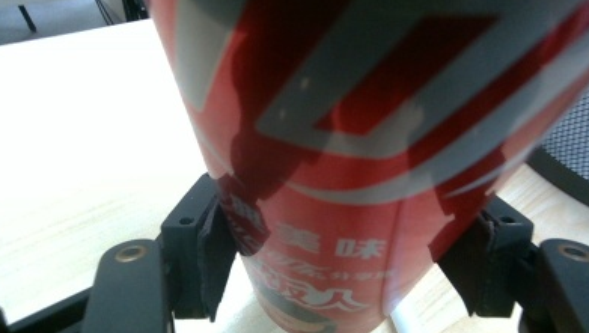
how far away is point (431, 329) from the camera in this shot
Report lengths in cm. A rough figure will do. Maybe 15 centimeters.
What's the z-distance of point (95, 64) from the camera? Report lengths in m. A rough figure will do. I'd say 0.26 meters.
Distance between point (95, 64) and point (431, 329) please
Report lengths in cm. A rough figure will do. Just about 29 centimeters.
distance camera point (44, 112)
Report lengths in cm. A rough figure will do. Around 22 centimeters.
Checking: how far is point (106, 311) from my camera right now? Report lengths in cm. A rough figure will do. It's roughly 5 centimeters from the lens.
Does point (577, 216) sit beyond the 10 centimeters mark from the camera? yes
